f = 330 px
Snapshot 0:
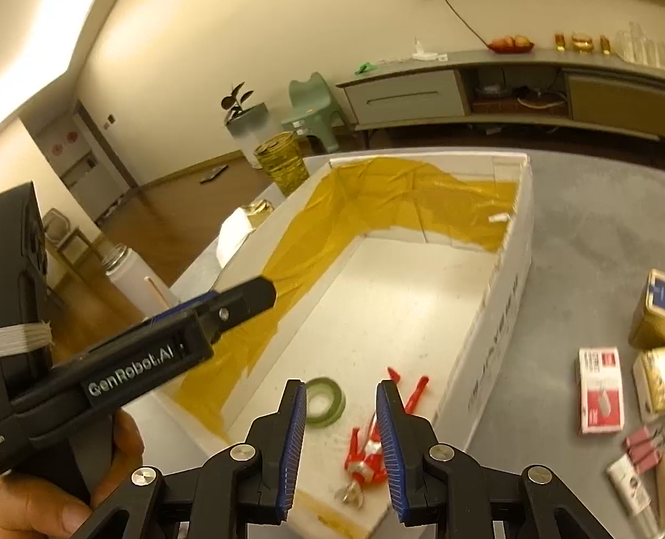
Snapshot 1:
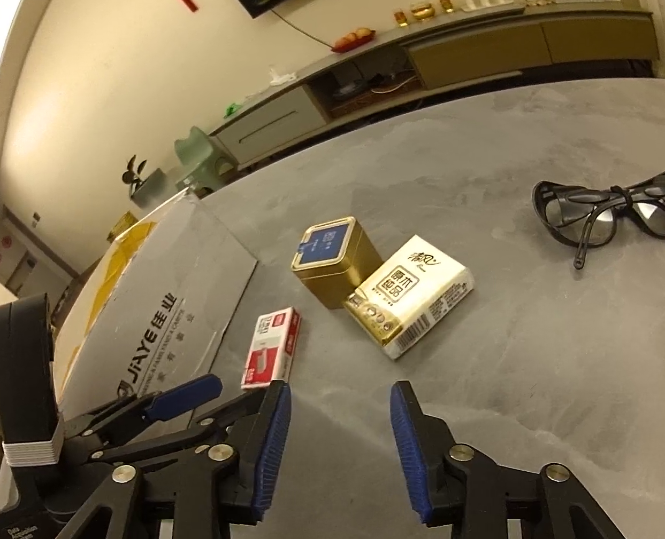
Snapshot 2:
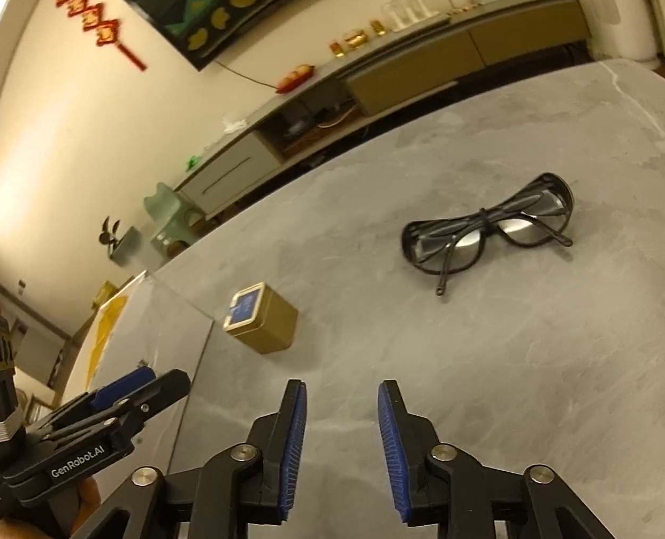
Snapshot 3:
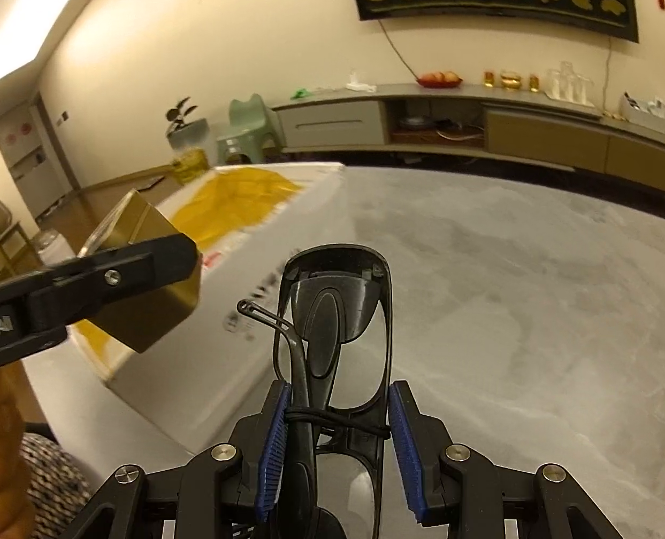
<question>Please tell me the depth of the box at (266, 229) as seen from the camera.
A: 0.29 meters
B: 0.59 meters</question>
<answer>A</answer>
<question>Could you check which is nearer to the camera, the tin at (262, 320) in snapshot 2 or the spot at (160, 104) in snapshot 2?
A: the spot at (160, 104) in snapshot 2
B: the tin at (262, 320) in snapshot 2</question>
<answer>B</answer>
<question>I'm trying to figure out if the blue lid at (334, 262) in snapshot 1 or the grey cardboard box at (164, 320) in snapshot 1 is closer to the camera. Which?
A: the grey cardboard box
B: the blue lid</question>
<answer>B</answer>
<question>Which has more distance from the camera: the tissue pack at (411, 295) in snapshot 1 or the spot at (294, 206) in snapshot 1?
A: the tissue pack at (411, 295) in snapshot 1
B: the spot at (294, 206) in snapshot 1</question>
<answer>B</answer>
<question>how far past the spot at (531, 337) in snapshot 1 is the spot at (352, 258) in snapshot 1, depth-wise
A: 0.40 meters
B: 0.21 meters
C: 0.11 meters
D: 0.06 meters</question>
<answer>D</answer>
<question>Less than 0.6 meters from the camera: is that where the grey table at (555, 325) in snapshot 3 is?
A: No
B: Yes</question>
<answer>B</answer>
